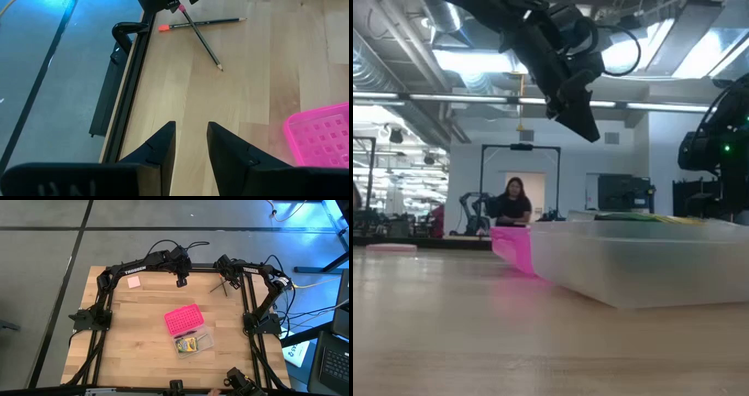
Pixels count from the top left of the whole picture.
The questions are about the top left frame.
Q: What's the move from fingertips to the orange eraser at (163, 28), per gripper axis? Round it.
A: left 2 inches, then up 3 inches, then forward 12 inches
